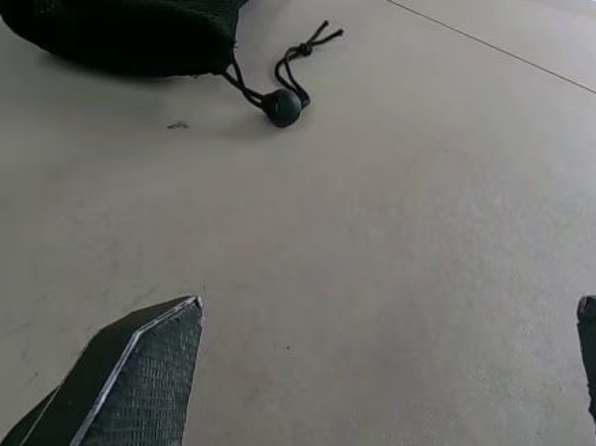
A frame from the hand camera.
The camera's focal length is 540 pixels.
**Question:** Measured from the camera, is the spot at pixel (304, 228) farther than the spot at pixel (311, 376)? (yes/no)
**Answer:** Yes.

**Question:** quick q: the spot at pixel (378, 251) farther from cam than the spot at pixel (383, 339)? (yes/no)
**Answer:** Yes.

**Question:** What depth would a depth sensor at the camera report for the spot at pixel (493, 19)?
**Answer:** The camera is separated from the spot at pixel (493, 19) by 14.7 inches.

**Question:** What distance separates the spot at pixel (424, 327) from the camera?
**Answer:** In camera coordinates, the spot at pixel (424, 327) has a depth of 6.4 inches.

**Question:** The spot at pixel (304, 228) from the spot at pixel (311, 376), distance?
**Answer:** From the spot at pixel (304, 228) to the spot at pixel (311, 376) it is 2.4 inches.

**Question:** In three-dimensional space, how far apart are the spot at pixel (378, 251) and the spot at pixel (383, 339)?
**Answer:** The distance of the spot at pixel (378, 251) from the spot at pixel (383, 339) is about 1.5 inches.

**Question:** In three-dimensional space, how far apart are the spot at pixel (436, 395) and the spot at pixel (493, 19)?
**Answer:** Between the spot at pixel (436, 395) and the spot at pixel (493, 19), the distance is 12.3 inches.

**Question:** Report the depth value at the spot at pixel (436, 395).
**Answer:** The spot at pixel (436, 395) is at a depth of 5.7 inches.

